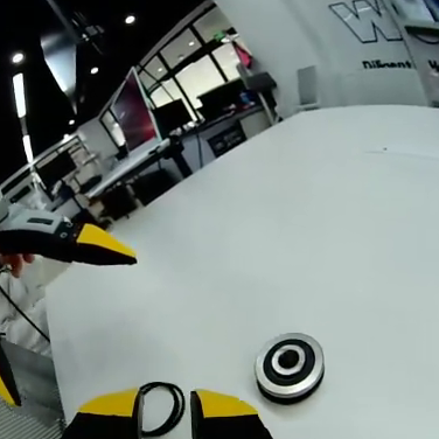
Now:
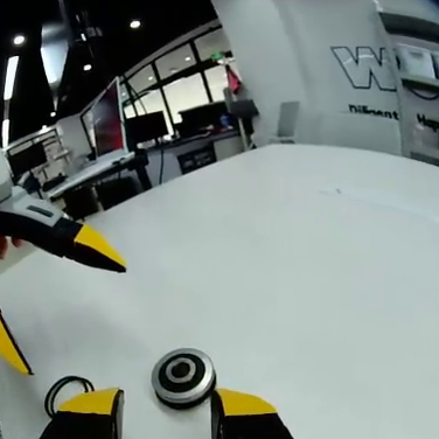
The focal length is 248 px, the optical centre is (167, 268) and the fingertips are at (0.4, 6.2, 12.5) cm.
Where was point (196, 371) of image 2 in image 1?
[306, 360]
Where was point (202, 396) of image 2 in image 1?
[312, 387]
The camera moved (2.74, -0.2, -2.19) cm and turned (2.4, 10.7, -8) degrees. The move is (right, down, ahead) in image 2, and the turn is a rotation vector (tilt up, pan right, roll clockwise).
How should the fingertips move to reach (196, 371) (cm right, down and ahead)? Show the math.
In image 1: (306, 360)
Lens distortion: too large to triangulate
Depth ≈ 14.7 cm
Right of the camera ≈ 1.9 cm
Down from the camera ≈ 6.6 cm
Offset = (right, down, depth) − fingertips = (1.9, 6.6, 14.7) − (0.4, 6.2, 12.5) = (1.5, 0.4, 2.2) cm
Would closing now pinch that exact spot? no
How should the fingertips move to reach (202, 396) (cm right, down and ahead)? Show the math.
In image 1: (312, 387)
Lens distortion: too large to triangulate
Depth ≈ 14.0 cm
Right of the camera ≈ 2.2 cm
Down from the camera ≈ 8.0 cm
Offset = (right, down, depth) − fingertips = (2.2, 8.0, 14.0) − (0.4, 6.2, 12.5) = (1.8, 1.8, 1.5) cm
Would closing now pinch that exact spot? no
